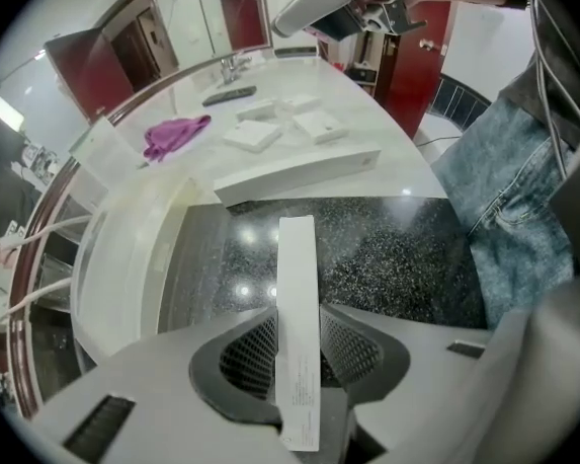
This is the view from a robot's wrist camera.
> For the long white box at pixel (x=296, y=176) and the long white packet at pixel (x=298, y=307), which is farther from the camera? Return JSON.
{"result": "long white box"}
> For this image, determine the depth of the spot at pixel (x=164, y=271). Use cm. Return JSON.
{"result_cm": 13}
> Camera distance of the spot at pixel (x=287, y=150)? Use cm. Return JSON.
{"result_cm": 20}
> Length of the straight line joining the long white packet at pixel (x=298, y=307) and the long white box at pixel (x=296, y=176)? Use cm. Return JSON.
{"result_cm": 12}
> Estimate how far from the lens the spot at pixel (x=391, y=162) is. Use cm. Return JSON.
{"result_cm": 17}
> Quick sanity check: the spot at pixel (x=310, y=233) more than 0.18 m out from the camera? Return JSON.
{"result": false}
